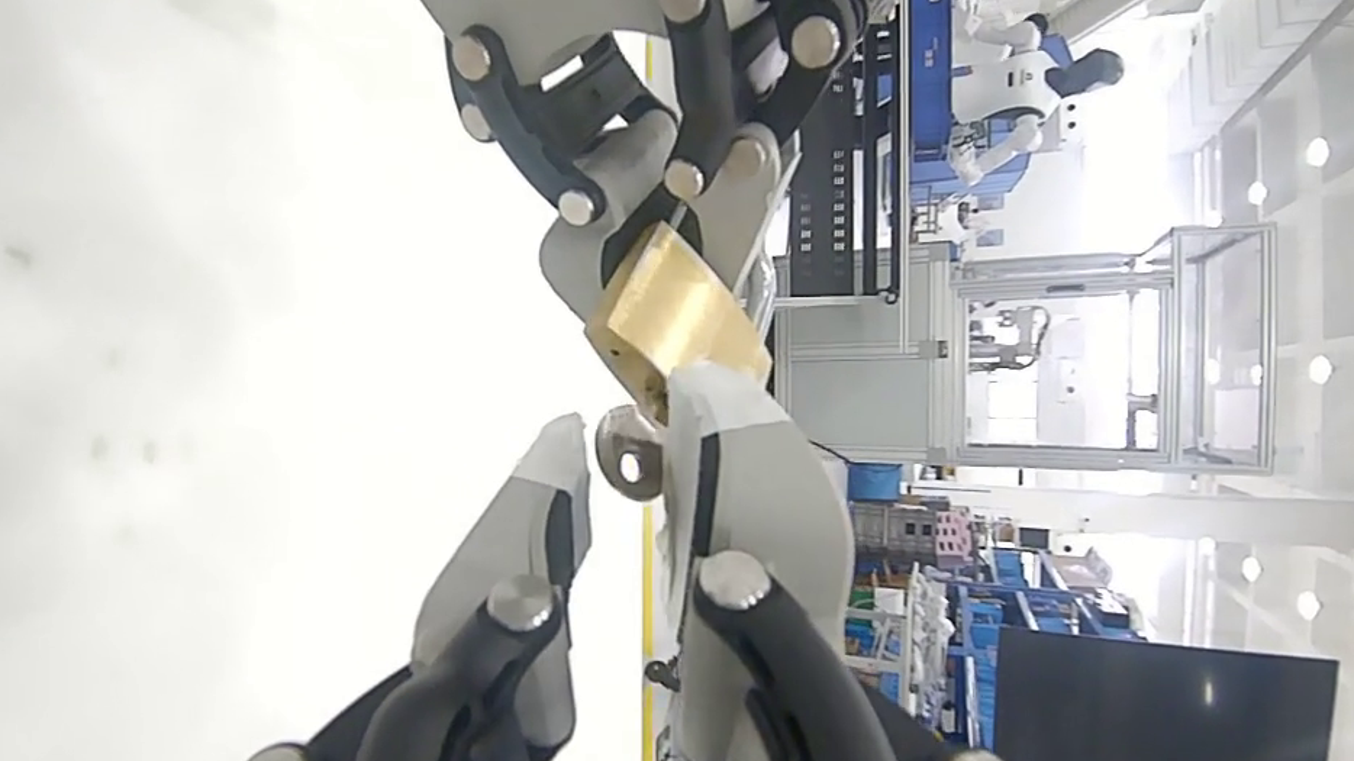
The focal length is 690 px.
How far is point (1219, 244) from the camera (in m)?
2.573
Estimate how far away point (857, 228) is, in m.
2.653
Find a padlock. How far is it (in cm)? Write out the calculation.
Location: (677, 316)
Endpoints: (619, 379), (727, 289)
Apparent span = sqrt((727 - 619)^2 + (379 - 289)^2) = 141 px
Actual span ≈ 3.2 cm
Distance from the camera = focal length * actual span / apparent span = 690 * 3.2 / 141 = 15.7 cm
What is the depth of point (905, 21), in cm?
244.2
